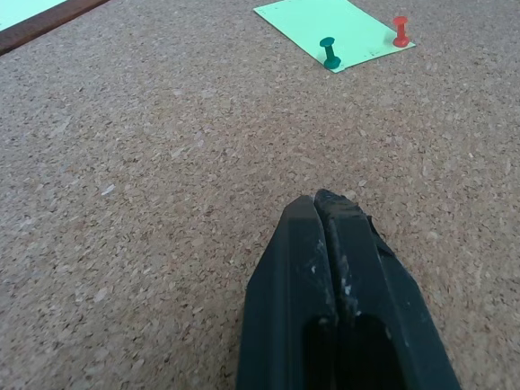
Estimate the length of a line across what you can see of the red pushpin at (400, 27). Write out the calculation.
Real span: about 1.4 cm
Endpoints: (400, 16), (402, 47)
Apparent span = sqrt((402 - 400)^2 + (47 - 16)^2) = 31 px
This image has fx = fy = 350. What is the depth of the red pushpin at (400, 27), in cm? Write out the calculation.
Depth = focal length * real span / apparent span = 350 * 1.4 / 31 = 15.8 cm
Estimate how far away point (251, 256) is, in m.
0.10
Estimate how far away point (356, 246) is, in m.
0.07
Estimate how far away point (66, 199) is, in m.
0.11
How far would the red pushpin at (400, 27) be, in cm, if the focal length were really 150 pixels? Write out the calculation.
Depth = focal length * real span / apparent span = 150 * 1.4 / 31 = 6.8 cm
